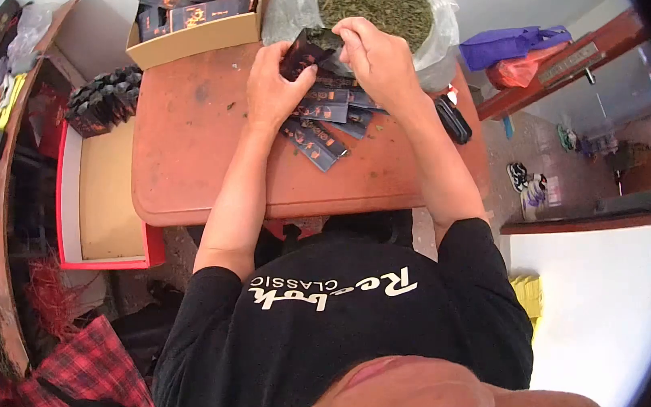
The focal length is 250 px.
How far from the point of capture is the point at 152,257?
1.423 ft

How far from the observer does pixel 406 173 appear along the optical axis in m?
0.45

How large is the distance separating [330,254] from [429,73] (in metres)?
0.40

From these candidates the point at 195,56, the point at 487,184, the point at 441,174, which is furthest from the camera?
the point at 487,184

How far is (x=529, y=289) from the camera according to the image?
1.07m

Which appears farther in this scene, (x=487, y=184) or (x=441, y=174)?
(x=487, y=184)

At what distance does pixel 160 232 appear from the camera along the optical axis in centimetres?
48.3

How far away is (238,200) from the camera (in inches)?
13.29

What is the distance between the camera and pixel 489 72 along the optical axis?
0.63 meters

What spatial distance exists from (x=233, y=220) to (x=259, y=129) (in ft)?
0.44

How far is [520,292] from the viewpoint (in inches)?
42.76

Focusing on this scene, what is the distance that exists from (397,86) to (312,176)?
215mm

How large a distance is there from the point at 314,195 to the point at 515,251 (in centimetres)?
169.2

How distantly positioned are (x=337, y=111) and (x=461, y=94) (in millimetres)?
353

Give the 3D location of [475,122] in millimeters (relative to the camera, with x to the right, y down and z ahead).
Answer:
(364, -190, 494)

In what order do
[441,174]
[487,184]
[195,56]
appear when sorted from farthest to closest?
1. [487,184]
2. [195,56]
3. [441,174]

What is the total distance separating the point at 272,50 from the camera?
301 millimetres

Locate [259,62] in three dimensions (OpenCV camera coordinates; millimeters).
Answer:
(-92, -205, 309)

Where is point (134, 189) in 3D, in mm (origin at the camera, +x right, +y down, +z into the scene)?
(-357, -26, 365)

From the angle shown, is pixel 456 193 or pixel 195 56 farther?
pixel 195 56

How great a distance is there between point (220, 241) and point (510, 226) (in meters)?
1.98

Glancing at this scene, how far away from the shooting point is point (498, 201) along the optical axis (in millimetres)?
1516
